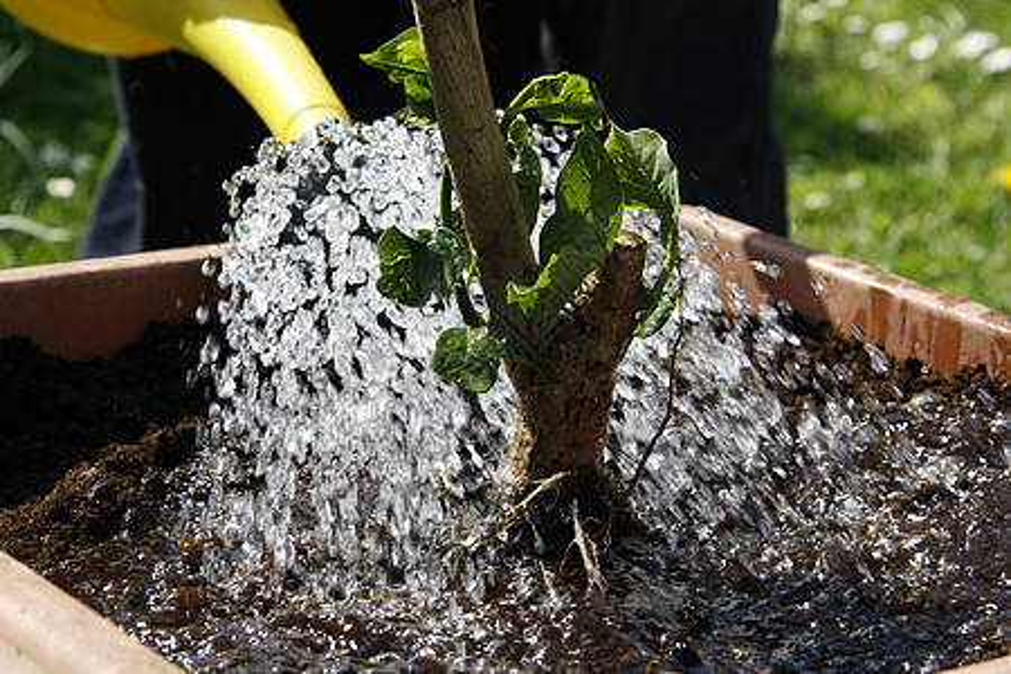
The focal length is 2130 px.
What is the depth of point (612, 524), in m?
0.94
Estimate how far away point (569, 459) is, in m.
0.92
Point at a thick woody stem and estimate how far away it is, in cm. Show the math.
Position in the image: (578, 374)
Edge pixels: (535, 479), (634, 234)
Apparent size = sqrt((634 - 535)**2 + (479 - 234)**2) = 264 px
True size ~ 11.1 cm
Depth = focal length * true size / apparent size = 2130 * 11.1 / 264 = 89.6 cm
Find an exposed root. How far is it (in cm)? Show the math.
Position in the image: (587, 551)
Edge pixels: (574, 499), (603, 591)
Apparent size = sqrt((603 - 574)**2 + (591 - 499)**2) = 96 px
True size ~ 4.2 cm
Depth = focal length * true size / apparent size = 2130 * 4.2 / 96 = 93.2 cm
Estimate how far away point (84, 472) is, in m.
1.02
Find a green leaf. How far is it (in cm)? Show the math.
Position in the image: (657, 198)
Edge pixels: (639, 129), (666, 322)
Apparent size = sqrt((666 - 639)**2 + (322 - 129)**2) = 195 px
True size ~ 8.0 cm
Depth = focal length * true size / apparent size = 2130 * 8.0 / 195 = 87.4 cm
